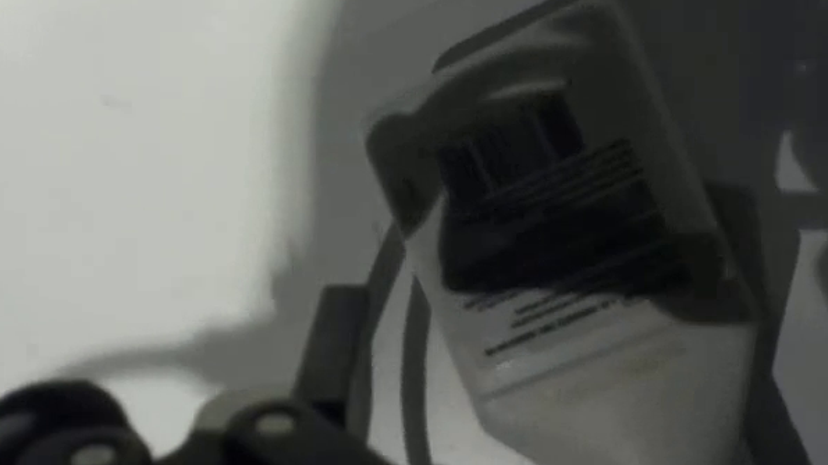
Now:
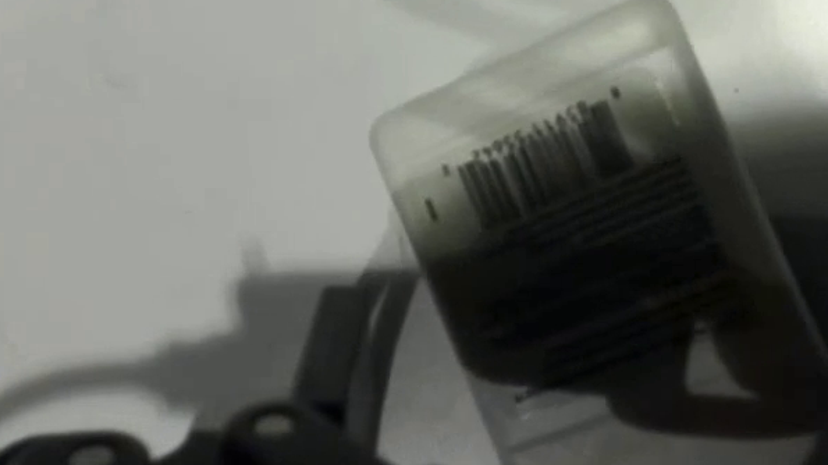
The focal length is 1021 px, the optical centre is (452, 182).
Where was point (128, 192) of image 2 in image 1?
[135, 202]
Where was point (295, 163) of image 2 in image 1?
[283, 165]
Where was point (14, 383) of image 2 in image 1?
[43, 381]
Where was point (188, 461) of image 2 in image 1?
on the gripper
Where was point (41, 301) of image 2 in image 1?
[62, 305]
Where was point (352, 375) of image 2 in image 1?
on the gripper
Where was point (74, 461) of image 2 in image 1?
on the gripper
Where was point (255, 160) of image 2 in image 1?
[247, 165]
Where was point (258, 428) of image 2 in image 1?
on the gripper
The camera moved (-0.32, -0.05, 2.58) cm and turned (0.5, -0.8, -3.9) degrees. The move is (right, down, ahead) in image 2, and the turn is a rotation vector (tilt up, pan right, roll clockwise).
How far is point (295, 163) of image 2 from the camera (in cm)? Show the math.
Match in image 1: (283, 165)
Lens distortion: small
With the camera's turn undone = (283, 165) rotated by (-0.5, 0.8, 3.9) degrees = (299, 163)
Disparity in x = 299 - 295 = 4 px, too small to triangulate
Depth by eye: about 21.2 cm
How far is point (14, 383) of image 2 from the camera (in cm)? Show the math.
Match in image 1: (43, 381)
Lens distortion: small
With the camera's turn undone = (43, 381) rotated by (-0.5, 0.8, 3.9) degrees = (46, 361)
Disparity in x = 46 - 14 = 32 px
Pixels from centre = 46 - 452 = -406 px
Depth = (focal length * move right - pixels from centre * move ahead) / disparity = (1021 * (-0.32) - (-406) * 2.58) / 32 = (-326.72 - (-1047.48)) / 32 = 720.76 / 32 = 22.5 cm
